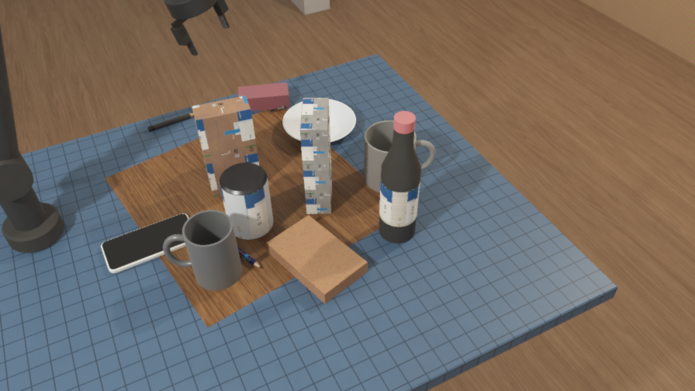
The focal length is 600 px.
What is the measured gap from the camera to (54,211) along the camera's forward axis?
3.247ft

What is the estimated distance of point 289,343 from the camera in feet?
2.782

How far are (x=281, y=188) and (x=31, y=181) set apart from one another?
0.395m

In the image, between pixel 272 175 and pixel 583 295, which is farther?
pixel 272 175

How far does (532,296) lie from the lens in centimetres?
90.1

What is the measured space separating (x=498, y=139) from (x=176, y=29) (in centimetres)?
191.9

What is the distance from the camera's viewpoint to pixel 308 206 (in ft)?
3.328

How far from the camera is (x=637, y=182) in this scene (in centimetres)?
241.4

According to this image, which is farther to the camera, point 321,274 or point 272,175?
point 272,175

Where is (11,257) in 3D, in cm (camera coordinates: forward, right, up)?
(96.5, -53.8, -10.0)

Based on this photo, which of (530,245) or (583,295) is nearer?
(583,295)

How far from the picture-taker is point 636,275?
2083mm

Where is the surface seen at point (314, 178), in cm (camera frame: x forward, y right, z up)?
(97.0, -5.3, 2.7)

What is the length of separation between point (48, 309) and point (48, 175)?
1.028 feet

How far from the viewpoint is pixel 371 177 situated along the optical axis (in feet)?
3.453

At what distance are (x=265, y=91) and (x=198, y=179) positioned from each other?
256mm

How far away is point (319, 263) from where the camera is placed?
91.8cm

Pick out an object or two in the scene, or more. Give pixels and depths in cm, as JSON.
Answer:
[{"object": "box", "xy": [225, 136], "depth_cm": 97.9}, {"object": "pen", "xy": [170, 122], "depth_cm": 120.2}, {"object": "phone", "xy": [142, 243], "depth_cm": 97.2}, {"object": "block", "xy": [266, 96], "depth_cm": 122.2}]
